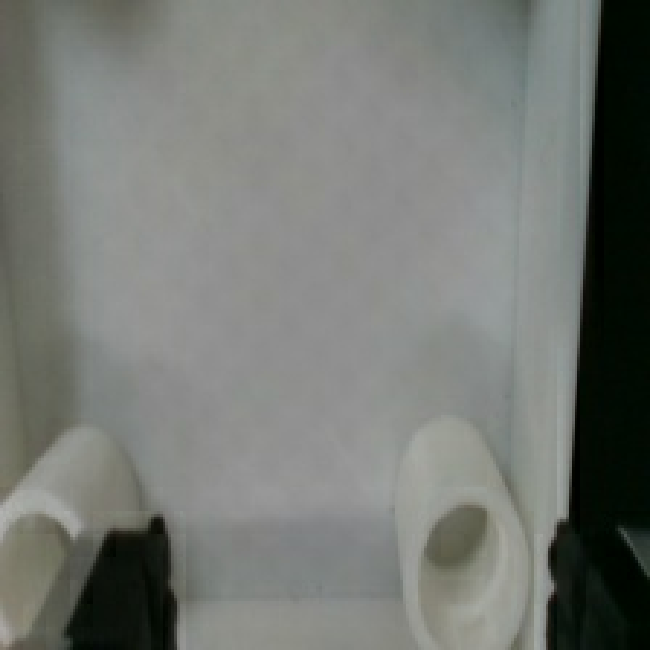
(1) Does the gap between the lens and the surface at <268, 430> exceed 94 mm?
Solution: Yes.
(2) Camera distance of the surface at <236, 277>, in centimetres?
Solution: Approximately 13.6 cm.
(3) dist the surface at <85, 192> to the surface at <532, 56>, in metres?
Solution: Approximately 0.128 m.
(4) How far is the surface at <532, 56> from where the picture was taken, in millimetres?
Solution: Approximately 126 mm.
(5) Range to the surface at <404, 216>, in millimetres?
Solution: Approximately 134 mm.
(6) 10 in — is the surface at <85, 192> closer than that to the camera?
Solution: Yes.
